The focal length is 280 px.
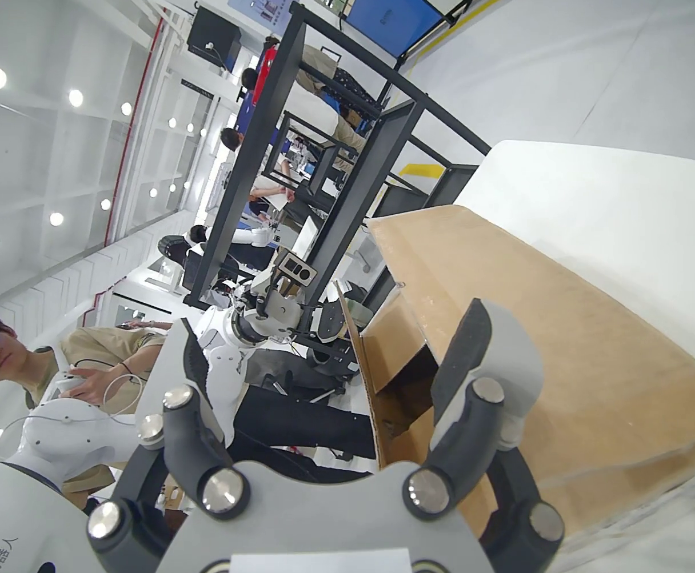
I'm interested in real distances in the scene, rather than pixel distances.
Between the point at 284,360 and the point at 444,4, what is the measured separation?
9.780 feet

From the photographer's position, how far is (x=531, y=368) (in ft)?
0.24

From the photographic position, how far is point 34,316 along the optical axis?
119.64 inches

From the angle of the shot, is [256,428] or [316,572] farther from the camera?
[256,428]

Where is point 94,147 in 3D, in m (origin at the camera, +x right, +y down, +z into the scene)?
(-3.502, -1.914, 3.545)

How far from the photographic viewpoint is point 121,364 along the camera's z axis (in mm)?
698

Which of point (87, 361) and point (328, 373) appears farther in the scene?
point (328, 373)

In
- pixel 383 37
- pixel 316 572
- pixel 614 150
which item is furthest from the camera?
pixel 383 37

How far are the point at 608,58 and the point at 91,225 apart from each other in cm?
577.3

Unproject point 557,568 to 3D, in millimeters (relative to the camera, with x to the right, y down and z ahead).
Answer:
(200, 267, 238)

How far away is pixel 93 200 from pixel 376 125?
4933 millimetres

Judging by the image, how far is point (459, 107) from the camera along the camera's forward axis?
1.73 m

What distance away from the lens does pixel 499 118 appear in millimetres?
1374

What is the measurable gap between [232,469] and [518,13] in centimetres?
245.0

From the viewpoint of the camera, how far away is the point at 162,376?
87 mm

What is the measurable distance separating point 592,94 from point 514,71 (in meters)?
0.60

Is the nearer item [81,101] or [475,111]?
[475,111]

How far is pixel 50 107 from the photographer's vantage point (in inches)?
107.35

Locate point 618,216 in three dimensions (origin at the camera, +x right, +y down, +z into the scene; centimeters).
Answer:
(32.3, -8.3, 31.7)

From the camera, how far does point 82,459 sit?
1.406 feet

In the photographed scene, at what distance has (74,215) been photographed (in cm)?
367.3

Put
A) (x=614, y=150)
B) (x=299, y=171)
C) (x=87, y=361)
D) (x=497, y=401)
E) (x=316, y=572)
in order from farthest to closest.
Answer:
(x=299, y=171)
(x=87, y=361)
(x=614, y=150)
(x=497, y=401)
(x=316, y=572)

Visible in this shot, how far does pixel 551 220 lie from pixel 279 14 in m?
3.49
